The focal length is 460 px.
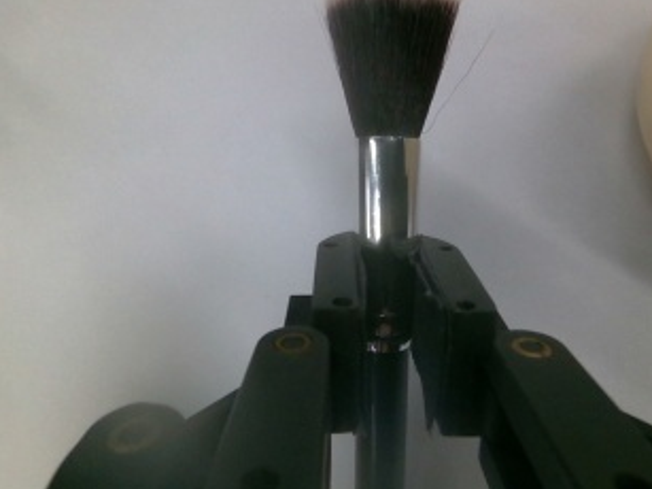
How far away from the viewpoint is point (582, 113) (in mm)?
142

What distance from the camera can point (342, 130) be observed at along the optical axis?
0.163 metres

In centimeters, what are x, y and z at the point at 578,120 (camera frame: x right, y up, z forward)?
(8.0, 3.9, 14.2)

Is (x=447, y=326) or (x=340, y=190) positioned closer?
(x=447, y=326)

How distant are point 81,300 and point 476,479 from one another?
15.1 centimetres

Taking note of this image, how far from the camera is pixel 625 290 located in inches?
5.11

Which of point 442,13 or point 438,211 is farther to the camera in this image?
point 438,211

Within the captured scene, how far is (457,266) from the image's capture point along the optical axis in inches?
3.23

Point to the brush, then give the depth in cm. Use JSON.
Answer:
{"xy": [389, 77], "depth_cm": 7.5}

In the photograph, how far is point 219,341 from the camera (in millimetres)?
160

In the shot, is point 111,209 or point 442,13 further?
point 111,209

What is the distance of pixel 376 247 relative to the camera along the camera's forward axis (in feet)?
0.275

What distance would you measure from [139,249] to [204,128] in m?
0.052

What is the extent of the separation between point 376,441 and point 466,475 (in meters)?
0.058

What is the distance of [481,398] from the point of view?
0.071 meters

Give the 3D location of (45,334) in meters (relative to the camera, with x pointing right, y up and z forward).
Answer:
(-0.107, -0.035, 0.179)

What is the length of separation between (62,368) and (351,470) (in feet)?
0.379

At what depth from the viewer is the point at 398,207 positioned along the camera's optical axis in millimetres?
81
